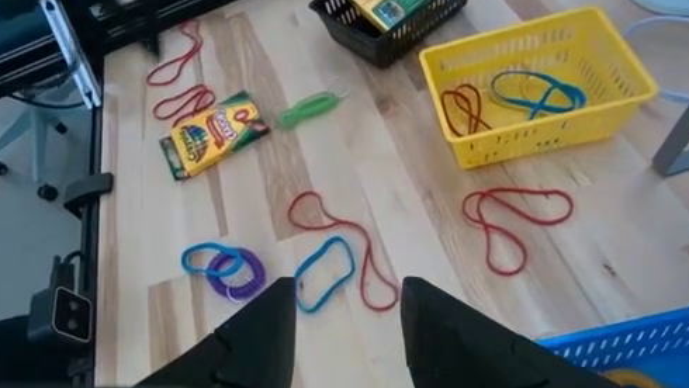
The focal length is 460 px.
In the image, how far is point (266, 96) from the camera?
52.5 centimetres

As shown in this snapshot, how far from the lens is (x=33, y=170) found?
1731mm

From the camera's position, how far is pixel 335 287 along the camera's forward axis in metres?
0.377

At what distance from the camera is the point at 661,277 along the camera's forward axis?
1.104 feet

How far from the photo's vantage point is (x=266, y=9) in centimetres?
62.0

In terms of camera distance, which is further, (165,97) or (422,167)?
(165,97)

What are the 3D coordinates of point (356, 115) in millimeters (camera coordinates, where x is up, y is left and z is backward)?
(80, -11, -480)

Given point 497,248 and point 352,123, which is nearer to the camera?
point 497,248

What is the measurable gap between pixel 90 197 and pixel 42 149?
5.326 feet

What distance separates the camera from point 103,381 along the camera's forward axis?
0.369 m

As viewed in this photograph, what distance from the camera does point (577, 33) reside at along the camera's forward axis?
1.407ft

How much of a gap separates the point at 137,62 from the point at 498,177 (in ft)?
1.636

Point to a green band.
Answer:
(308, 107)

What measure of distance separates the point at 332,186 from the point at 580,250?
211 millimetres

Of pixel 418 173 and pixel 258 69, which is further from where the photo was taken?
pixel 258 69

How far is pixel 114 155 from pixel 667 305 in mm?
545

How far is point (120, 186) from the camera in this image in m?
0.494

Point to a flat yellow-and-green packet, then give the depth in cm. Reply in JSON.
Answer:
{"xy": [213, 130], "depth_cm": 48.9}

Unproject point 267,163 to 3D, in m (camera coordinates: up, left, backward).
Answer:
(0.031, 0.080, -0.469)
